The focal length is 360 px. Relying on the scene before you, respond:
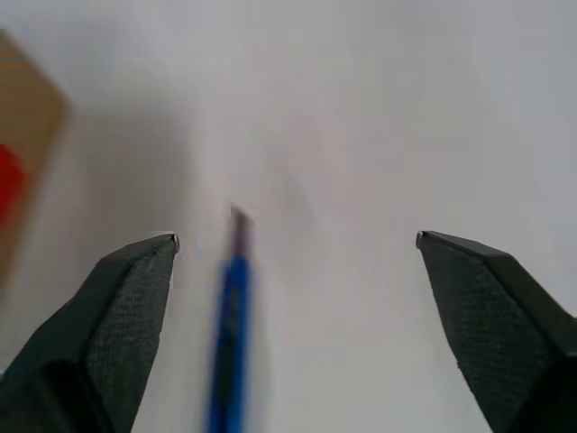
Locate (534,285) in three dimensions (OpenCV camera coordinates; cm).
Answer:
(4.8, 1.3, 6.7)

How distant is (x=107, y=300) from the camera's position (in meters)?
0.06

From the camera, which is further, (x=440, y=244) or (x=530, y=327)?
(x=440, y=244)

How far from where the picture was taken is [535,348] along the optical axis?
2.35 inches

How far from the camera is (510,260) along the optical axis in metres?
0.07

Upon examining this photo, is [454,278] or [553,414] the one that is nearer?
[553,414]

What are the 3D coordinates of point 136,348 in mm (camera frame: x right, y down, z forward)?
(-30, 27, 73)

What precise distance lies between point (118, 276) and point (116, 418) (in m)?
0.03

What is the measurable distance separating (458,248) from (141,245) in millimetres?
77

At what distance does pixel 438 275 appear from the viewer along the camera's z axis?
0.09 meters

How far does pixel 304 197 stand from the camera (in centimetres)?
19.9

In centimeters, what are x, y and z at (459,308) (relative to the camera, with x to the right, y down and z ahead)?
(4.1, 2.1, 8.2)

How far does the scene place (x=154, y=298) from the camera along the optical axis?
0.09 m

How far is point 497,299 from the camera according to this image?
0.07m

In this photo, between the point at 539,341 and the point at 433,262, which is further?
the point at 433,262

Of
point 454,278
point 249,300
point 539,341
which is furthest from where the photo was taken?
point 249,300

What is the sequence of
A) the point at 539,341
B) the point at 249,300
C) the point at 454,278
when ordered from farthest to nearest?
the point at 249,300 > the point at 454,278 > the point at 539,341

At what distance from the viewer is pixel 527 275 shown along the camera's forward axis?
7.0cm

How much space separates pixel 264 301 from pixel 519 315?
125mm

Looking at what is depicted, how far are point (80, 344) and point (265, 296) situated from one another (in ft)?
0.40

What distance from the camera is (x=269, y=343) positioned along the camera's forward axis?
165mm

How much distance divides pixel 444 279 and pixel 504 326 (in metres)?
0.02

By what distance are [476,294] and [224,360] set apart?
0.397 feet
